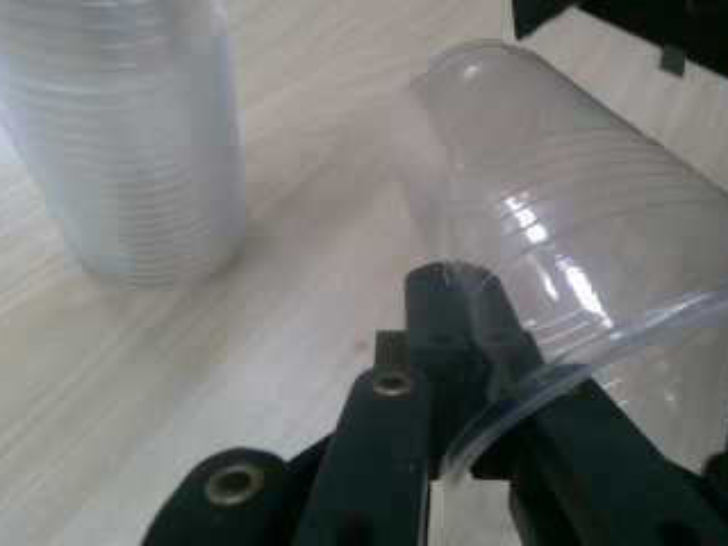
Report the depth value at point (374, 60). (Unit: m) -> Depth: 0.329 m.
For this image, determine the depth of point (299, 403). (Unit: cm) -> Maybe 18.7 cm.
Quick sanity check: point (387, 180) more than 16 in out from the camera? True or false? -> false
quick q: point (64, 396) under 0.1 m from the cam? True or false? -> false
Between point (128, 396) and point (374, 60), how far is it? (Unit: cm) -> Estimated: 25.5 cm.
